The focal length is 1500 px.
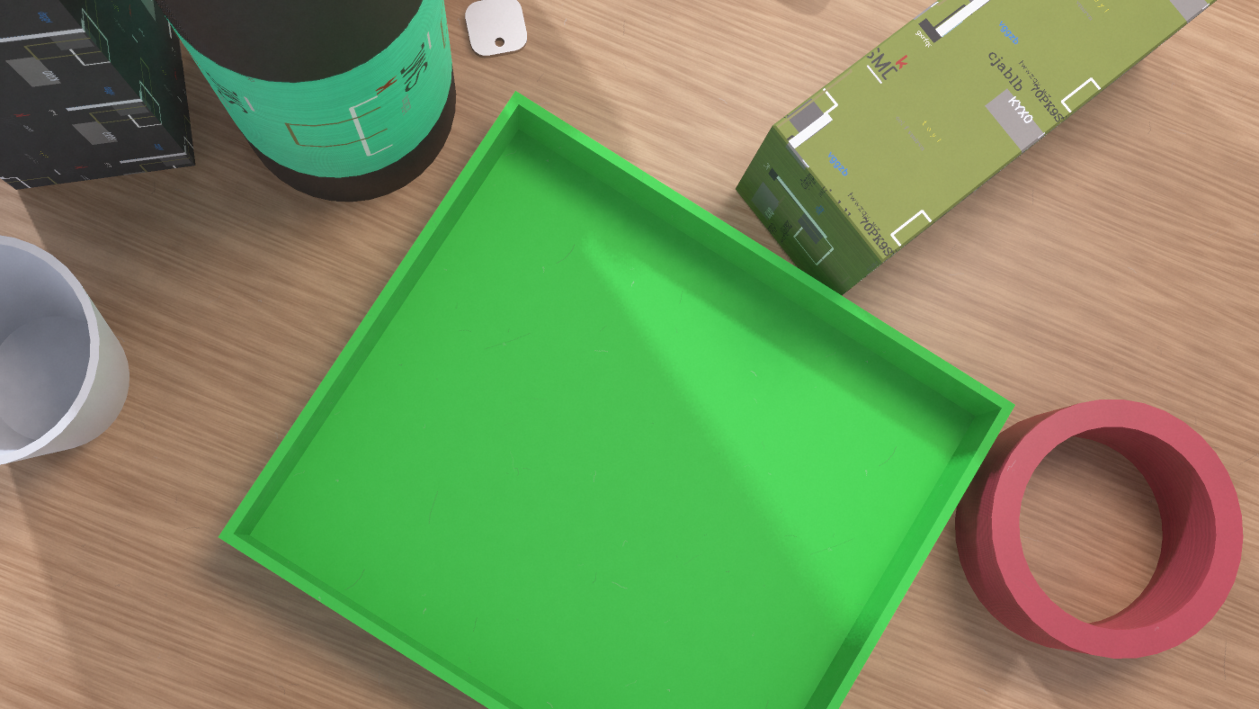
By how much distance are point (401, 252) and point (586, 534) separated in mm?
136

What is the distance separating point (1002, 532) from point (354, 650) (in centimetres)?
25.2

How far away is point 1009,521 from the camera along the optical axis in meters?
0.56

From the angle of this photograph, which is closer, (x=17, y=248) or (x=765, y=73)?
(x=17, y=248)

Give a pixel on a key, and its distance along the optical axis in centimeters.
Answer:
(495, 27), 62.0 centimeters

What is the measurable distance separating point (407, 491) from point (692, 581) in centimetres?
11.8

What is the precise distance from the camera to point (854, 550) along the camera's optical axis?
0.60 meters

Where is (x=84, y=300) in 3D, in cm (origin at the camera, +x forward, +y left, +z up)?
(51.0, 18.5, 1.8)

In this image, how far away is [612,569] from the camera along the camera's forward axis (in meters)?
0.59

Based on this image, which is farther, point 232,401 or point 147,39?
point 232,401

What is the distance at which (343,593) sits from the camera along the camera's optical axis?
585 mm

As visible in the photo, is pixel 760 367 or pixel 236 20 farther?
pixel 760 367

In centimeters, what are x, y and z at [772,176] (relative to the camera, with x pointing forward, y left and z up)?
(56.7, -5.4, 6.7)

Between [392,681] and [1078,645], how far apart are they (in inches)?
10.28

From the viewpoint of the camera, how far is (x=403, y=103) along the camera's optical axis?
0.52 meters

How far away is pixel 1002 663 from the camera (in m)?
0.60

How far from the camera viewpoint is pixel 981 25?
1.769 ft

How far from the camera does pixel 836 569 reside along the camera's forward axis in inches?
23.64
